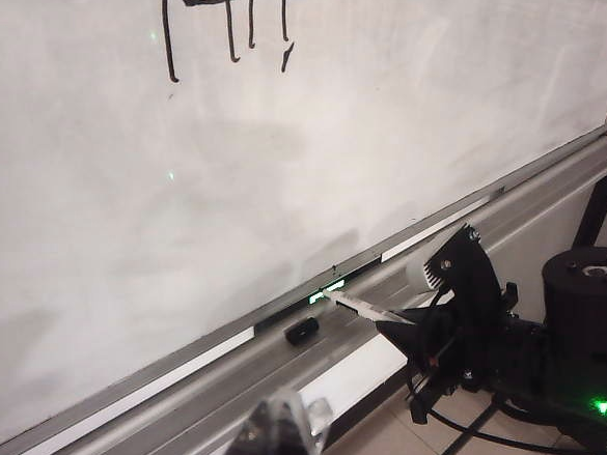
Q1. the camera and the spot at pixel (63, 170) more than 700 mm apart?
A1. No

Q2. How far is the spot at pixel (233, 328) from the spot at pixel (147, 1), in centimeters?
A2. 28.1 cm

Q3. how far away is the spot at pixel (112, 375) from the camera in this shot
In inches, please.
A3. 14.6 in

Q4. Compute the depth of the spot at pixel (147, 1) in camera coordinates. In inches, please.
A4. 10.2 in

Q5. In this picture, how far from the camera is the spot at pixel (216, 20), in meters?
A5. 0.288 m

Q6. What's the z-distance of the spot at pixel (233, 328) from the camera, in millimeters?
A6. 437 mm

